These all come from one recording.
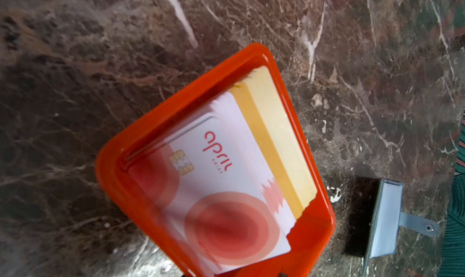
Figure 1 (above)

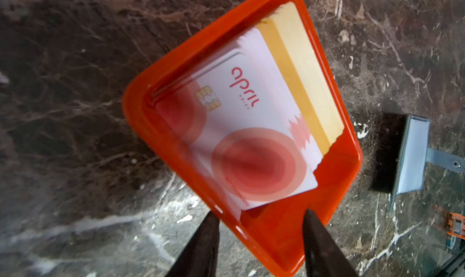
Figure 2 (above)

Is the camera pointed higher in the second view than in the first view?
No

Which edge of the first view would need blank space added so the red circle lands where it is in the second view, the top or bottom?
Bottom

